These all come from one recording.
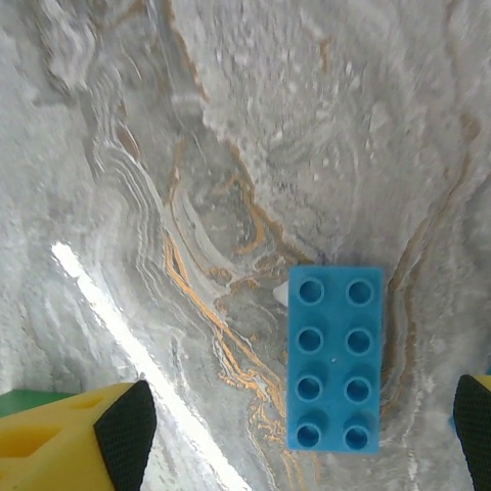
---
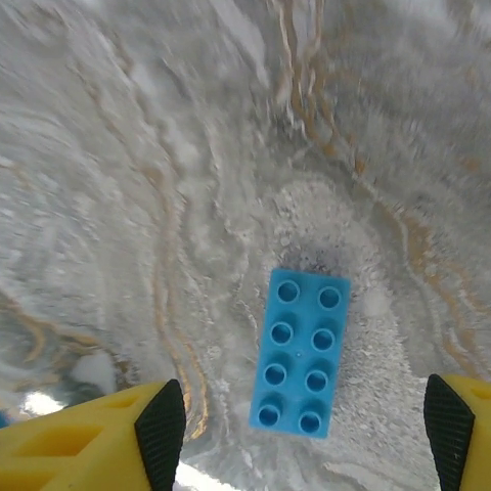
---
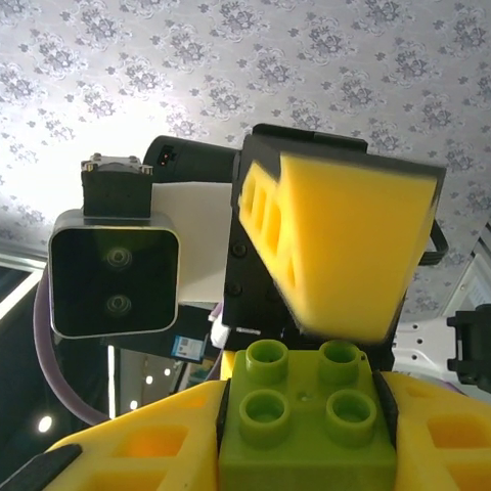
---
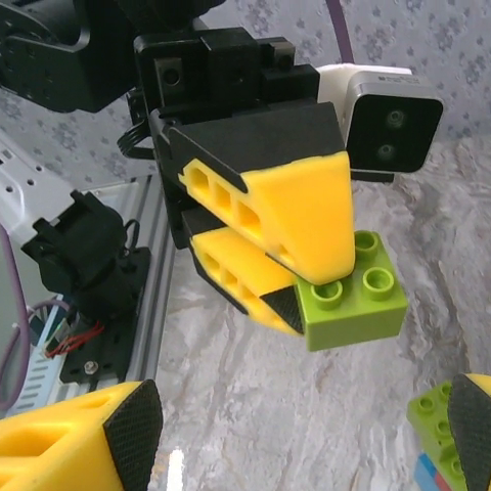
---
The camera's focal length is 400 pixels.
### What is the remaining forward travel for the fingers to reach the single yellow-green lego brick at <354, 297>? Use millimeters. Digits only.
36

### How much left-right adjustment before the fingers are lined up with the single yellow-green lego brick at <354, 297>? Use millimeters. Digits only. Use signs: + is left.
-16

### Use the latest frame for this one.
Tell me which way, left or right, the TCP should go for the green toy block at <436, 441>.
right

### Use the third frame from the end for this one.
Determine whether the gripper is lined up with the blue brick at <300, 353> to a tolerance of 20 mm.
Nope

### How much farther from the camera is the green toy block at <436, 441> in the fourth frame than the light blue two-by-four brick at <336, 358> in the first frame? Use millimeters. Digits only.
89

